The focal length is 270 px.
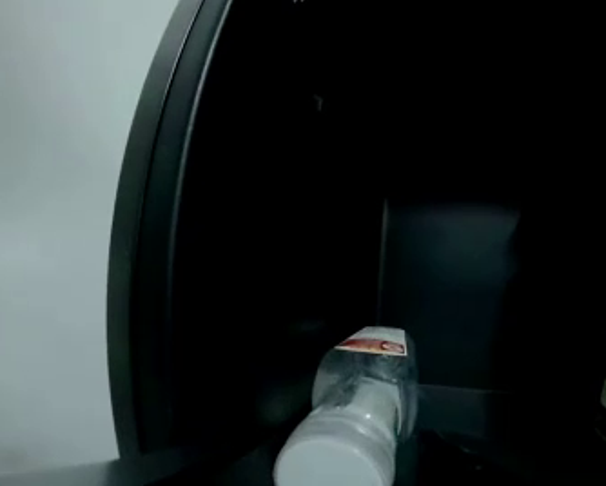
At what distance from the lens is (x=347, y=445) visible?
65 mm

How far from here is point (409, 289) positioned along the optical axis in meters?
0.318

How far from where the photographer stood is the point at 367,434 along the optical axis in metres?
0.071

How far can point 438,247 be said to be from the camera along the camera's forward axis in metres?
0.314

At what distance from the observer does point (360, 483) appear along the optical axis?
0.059m

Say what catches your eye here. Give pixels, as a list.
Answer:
- clear plastic white-capped bottle (352, 423)

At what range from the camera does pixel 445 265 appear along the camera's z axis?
30.7cm

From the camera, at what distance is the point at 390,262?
0.333m
